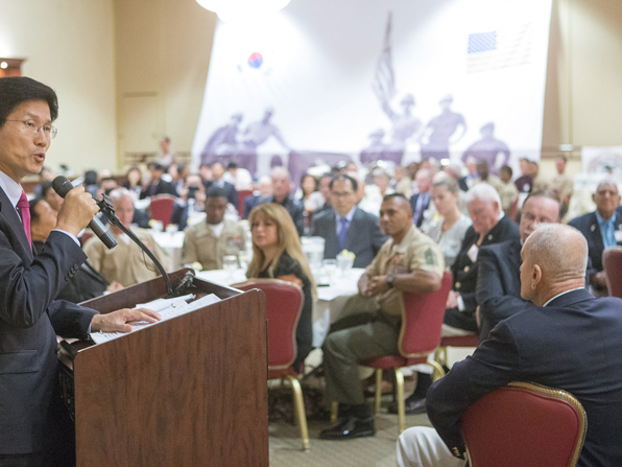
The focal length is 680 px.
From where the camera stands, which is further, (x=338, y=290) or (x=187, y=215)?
(x=187, y=215)

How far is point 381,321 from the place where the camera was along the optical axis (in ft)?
13.0

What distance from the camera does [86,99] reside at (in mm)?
16219

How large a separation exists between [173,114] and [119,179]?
2159mm

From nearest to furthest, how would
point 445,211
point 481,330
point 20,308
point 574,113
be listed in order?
point 20,308 < point 481,330 < point 445,211 < point 574,113

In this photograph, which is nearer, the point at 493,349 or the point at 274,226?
the point at 493,349

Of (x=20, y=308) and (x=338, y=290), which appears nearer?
(x=20, y=308)

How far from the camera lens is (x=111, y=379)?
1.44 m

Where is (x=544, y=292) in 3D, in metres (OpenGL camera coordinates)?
(0.67, -0.17, -1.95)

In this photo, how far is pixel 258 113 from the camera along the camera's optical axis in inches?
602

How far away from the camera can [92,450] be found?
1425 millimetres

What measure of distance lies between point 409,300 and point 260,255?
3.01 ft

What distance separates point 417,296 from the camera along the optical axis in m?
3.74

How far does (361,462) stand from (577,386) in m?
2.00

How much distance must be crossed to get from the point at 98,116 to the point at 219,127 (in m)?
3.18

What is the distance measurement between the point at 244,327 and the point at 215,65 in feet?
48.6

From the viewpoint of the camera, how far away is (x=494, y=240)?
432 cm

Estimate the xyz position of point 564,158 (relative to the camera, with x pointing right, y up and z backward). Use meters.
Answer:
(4.65, 1.38, -12.48)

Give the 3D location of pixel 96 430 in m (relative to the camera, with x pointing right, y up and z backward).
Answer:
(-0.45, -0.42, -1.43)

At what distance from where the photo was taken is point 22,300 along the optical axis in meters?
1.36

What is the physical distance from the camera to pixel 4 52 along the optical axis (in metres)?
14.2

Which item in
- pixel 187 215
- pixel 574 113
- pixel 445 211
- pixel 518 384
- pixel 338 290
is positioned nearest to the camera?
pixel 518 384

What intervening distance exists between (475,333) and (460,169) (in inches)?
268
